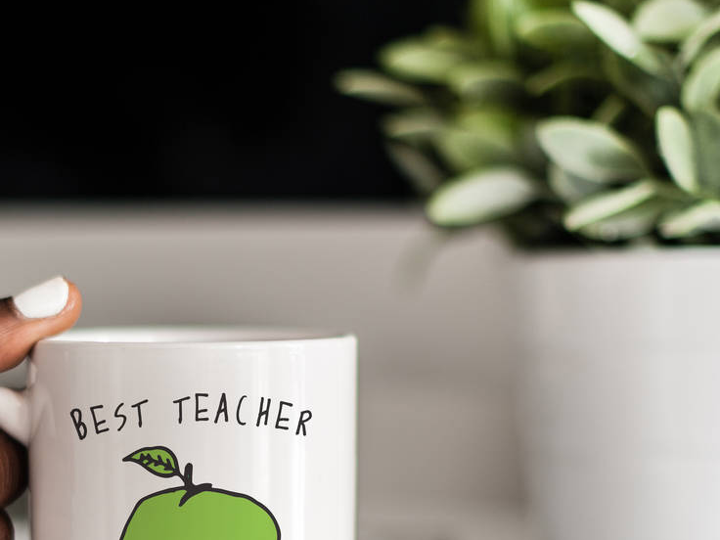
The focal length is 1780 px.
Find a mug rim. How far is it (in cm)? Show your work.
Position in the image: (189, 337)
Opposite edges: (36, 345), (354, 337)
Apparent span = √((354 - 36)² + (345 - 337)²) = 318 px
Physical span ≈ 8.4 cm
Distance = focal length · physical span / apparent span = 1780 · 8.4 / 318 = 47.0 cm
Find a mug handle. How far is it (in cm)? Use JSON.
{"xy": [19, 429], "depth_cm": 43.3}
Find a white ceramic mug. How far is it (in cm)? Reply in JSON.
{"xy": [181, 532], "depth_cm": 40.8}
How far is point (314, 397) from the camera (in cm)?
41.5
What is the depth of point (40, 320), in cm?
42.6
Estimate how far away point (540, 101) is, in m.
0.53
